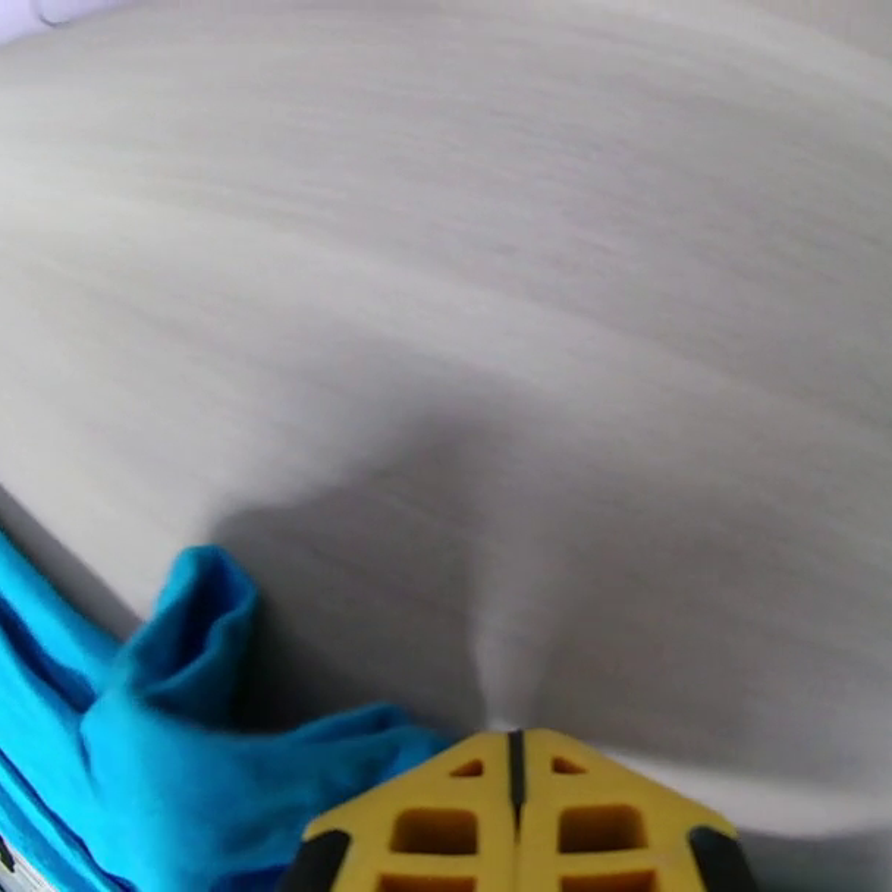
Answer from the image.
1. Where do I need to move, side to side and up and down, to be pointing at the bright blue garment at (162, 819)?
left by 6.6 centimetres, down by 0.8 centimetres
